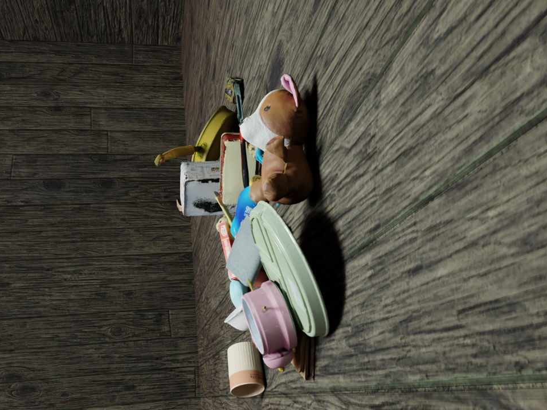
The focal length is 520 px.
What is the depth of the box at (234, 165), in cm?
125.8
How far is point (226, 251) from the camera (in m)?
1.320
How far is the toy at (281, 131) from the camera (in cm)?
84.1
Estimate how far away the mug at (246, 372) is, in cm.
126.8
